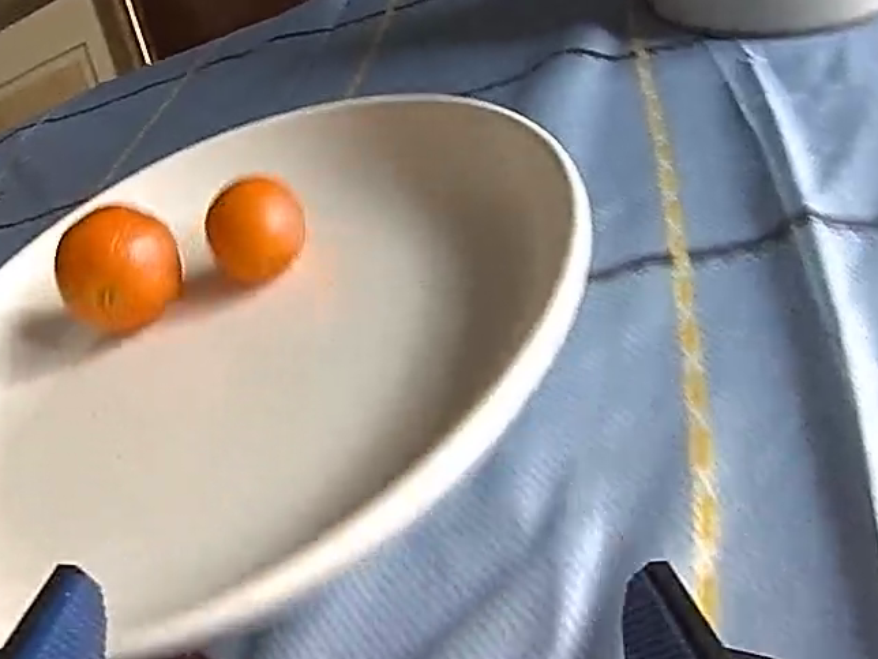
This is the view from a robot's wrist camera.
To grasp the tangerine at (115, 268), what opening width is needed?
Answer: Approximately 1.9 inches
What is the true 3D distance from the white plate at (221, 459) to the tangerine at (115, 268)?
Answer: Approximately 3.6 inches
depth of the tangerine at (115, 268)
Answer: Approximately 11.3 inches
